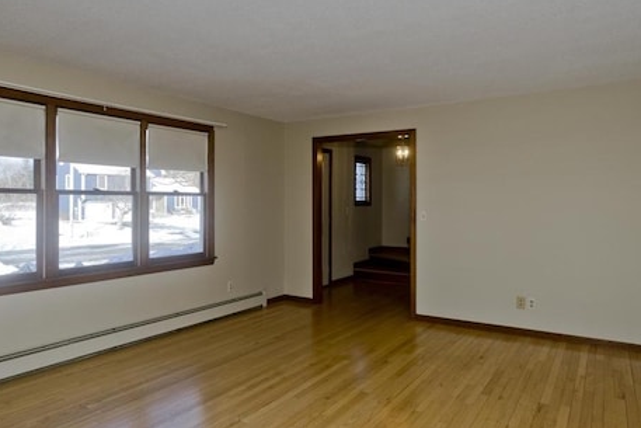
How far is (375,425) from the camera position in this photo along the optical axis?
2.86 m

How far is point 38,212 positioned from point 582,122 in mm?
4982

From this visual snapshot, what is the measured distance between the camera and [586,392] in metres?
3.40

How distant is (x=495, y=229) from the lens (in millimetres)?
4975

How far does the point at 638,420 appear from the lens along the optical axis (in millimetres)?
2977

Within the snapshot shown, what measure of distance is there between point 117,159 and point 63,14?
175 cm

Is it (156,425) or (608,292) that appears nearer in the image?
(156,425)

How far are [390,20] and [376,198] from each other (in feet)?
20.6

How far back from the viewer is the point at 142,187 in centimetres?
453

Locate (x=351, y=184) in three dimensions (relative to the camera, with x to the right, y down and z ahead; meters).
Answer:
(0.53, -0.52, 8.01)

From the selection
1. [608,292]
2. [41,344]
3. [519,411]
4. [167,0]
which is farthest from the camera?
[608,292]

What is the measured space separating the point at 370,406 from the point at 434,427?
45 cm

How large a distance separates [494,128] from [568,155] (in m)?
0.77

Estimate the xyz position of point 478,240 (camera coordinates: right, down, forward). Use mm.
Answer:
(1720, 286, 5070)

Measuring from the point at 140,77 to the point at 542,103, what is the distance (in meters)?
3.91

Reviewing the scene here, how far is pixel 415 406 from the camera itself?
3.14m

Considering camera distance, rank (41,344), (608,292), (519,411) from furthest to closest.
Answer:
(608,292)
(41,344)
(519,411)

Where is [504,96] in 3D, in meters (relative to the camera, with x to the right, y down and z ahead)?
(1.92, -1.24, 4.85)

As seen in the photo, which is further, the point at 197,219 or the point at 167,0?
the point at 197,219

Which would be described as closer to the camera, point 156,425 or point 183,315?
point 156,425

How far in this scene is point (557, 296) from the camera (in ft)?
15.3

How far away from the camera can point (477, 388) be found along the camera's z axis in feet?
11.4

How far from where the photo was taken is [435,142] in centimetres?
530
